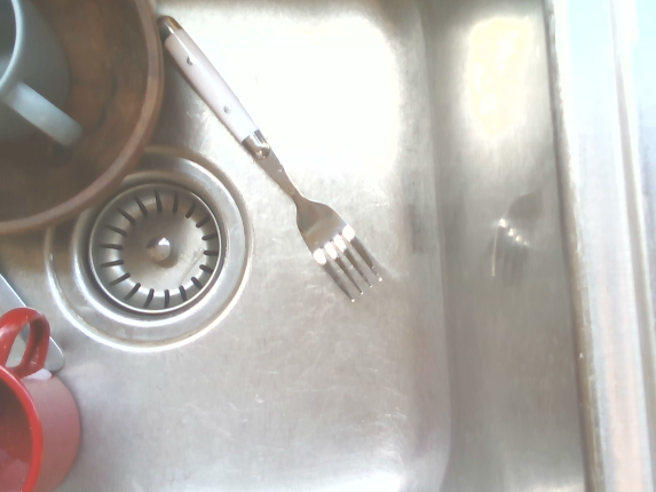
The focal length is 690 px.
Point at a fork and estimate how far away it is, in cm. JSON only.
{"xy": [332, 241], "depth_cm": 40.6}
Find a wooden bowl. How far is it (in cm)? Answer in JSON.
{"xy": [24, 184], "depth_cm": 39.8}
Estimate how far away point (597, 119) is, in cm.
21.0
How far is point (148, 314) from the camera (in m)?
0.409
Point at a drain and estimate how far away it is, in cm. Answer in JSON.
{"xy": [157, 253], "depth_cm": 41.4}
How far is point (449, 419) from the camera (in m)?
0.397
